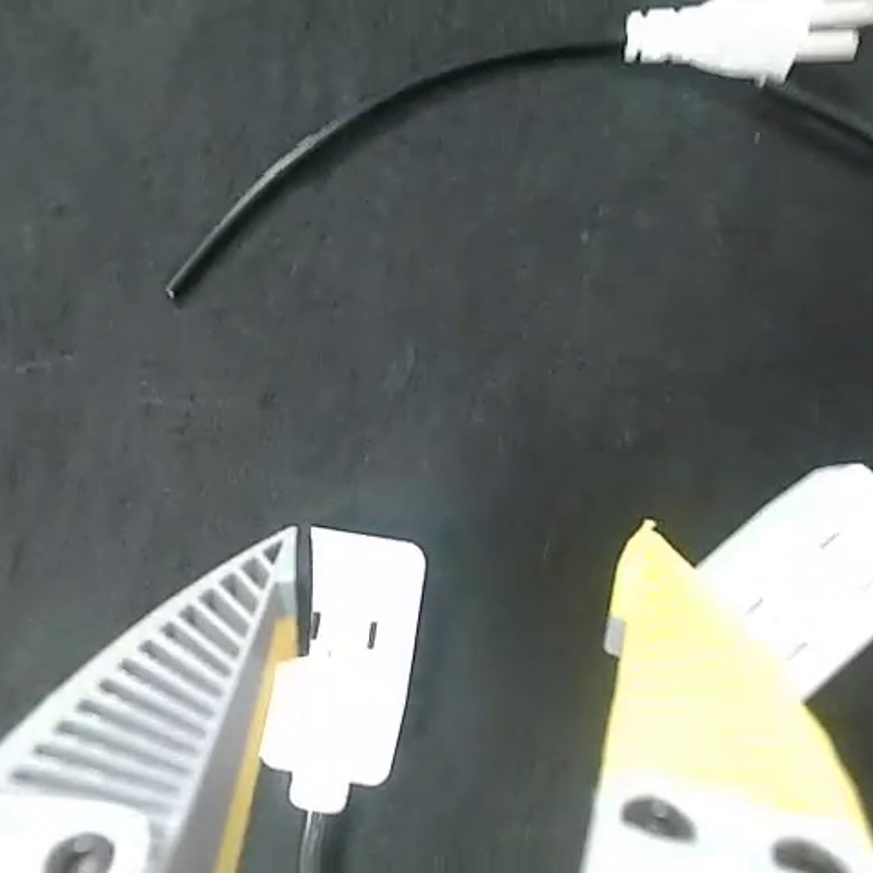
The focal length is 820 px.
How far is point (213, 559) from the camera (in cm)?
18.9
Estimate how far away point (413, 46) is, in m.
0.20
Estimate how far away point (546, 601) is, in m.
0.19
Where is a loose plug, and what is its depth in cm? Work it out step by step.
Pixel: (752, 33)
Edge pixels: (626, 42), (859, 42)
Apparent size = 859 - 626 = 233 px
True size ≈ 5.3 cm
Distance = focal length × true size / apparent size = 820 × 5.3 / 233 = 18.7 cm
